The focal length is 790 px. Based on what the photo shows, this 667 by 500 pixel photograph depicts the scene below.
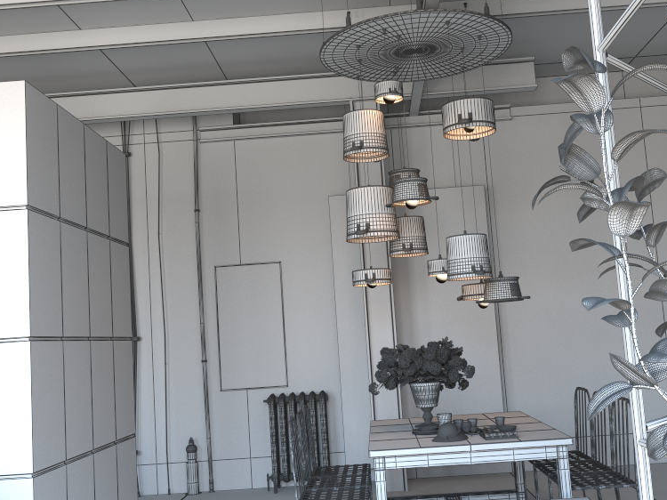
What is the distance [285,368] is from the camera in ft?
27.5

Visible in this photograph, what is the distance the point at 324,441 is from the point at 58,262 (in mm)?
3599

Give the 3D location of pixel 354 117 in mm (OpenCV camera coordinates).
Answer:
(153, -962, 5742)

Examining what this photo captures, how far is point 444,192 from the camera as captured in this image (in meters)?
8.32

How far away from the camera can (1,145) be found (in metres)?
5.03

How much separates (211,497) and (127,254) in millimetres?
2685

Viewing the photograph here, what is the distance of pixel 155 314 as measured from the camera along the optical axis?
8510 mm

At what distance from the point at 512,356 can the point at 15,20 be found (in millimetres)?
5706

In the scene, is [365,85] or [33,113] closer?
[33,113]

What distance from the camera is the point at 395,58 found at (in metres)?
6.27

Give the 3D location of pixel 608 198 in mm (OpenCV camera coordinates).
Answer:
(681, -126, 1935)

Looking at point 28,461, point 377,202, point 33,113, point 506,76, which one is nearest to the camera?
point 28,461

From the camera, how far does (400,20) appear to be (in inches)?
217

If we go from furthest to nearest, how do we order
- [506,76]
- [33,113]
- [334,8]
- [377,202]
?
[506,76] > [334,8] > [377,202] > [33,113]

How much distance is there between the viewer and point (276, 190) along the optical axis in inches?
338

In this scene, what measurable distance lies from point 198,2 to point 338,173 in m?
2.63

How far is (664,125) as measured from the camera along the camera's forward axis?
8.44m

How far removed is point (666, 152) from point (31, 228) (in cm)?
652

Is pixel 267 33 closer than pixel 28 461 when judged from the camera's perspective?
No

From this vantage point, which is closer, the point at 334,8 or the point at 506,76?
the point at 334,8

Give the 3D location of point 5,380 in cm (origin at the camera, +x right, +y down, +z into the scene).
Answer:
(-200, 79, 486)

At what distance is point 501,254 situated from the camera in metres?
8.38

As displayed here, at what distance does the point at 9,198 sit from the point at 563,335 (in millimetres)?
5655
